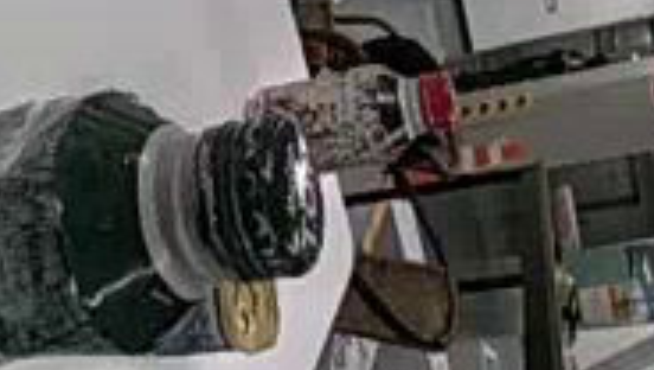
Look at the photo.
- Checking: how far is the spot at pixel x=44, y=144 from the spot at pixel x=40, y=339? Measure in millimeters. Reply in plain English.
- Between the spot at pixel x=44, y=144 and the spot at pixel x=40, y=339, the distance is 47 millimeters.
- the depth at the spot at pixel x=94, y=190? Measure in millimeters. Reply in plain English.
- The estimated depth of the spot at pixel x=94, y=190 from the camera is 171 millimeters.
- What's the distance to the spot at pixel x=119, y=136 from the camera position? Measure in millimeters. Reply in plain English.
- The spot at pixel x=119, y=136 has a depth from the camera of 180 millimeters.
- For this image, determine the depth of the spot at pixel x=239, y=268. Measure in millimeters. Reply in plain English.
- The depth at the spot at pixel x=239, y=268 is 175 millimeters.
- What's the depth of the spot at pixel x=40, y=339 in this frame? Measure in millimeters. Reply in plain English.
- The depth of the spot at pixel x=40, y=339 is 179 millimeters.
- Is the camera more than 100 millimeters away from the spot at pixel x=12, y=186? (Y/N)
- Y
